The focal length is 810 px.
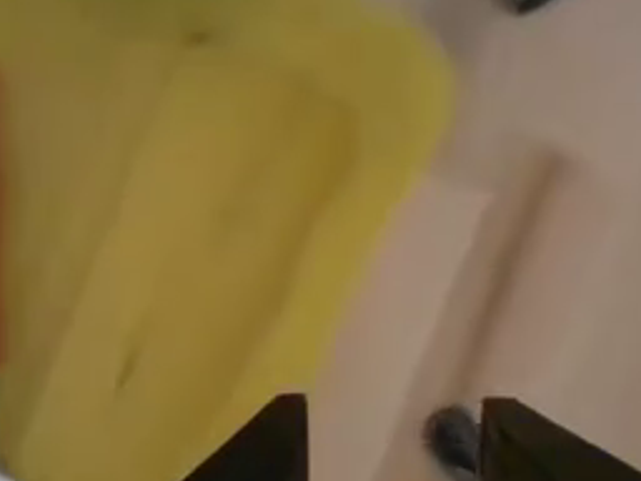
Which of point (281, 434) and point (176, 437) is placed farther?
point (176, 437)

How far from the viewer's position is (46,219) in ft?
0.85

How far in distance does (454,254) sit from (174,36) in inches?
4.59

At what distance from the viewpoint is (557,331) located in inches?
11.11

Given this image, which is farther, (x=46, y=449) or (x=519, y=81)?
(x=519, y=81)

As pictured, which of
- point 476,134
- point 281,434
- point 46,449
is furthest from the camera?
point 476,134

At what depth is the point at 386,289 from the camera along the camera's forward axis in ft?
0.90

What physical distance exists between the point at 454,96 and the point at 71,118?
126 millimetres

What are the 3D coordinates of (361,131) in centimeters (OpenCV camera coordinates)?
(1.4, -3.6, 27.4)

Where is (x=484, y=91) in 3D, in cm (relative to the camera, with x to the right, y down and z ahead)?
(5.6, -5.1, 28.1)

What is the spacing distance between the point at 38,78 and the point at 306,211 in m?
0.09

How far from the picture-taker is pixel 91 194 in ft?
0.85

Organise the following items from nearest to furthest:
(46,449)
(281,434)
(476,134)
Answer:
(281,434)
(46,449)
(476,134)

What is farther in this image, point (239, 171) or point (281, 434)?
point (239, 171)

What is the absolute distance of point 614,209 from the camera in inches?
11.27

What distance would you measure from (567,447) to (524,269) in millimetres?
198

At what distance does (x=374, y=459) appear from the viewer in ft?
0.89

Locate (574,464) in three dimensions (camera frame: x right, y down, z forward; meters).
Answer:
(0.027, 0.024, 0.083)

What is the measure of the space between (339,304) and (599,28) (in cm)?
13.3

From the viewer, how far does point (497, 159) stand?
0.921 feet

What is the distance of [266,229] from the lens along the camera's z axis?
268 mm

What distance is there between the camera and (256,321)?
26.7 cm

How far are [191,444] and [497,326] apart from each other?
0.11 metres
